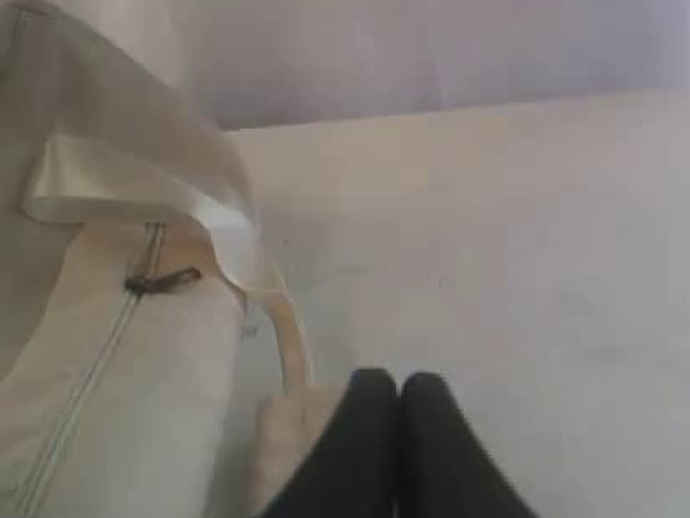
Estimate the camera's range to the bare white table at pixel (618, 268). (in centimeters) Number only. 47.9
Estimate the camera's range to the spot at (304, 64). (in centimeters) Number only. 77.7
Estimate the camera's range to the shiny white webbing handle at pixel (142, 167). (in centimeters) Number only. 39.5
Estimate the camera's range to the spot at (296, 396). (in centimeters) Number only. 39.5
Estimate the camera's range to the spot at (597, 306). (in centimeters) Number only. 45.0
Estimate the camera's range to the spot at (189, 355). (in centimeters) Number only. 35.7
